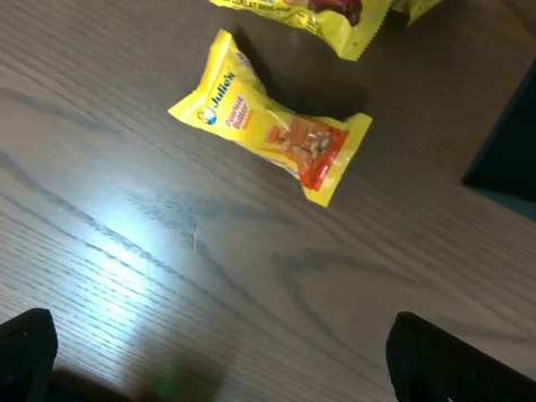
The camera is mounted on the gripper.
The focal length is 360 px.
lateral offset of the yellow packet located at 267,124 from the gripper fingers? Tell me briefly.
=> I'd say 3.0 centimeters to the right.
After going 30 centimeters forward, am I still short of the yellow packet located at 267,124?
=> no
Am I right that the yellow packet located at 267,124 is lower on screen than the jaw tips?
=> No.
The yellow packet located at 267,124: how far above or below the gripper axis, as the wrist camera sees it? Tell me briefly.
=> Moving 1.7 centimeters up aligns it.
